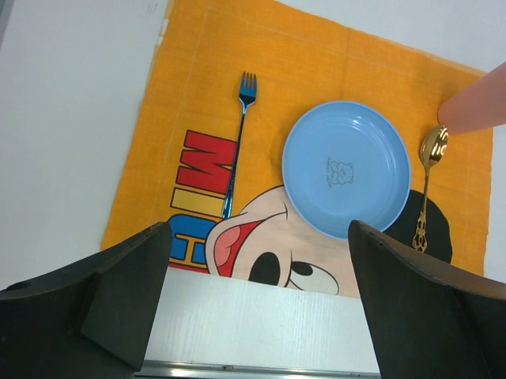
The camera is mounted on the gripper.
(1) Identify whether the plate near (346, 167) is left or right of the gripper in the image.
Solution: Right
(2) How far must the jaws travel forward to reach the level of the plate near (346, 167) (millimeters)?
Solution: 240 mm
